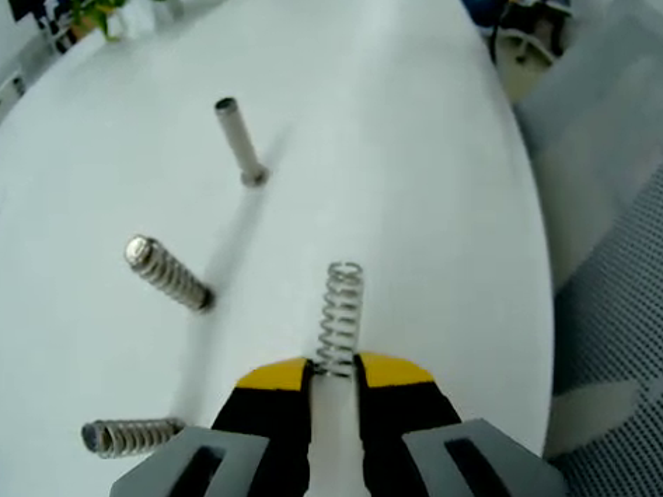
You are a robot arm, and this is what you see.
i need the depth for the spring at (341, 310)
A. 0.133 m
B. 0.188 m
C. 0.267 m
A.
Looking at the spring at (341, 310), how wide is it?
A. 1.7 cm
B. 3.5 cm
A.
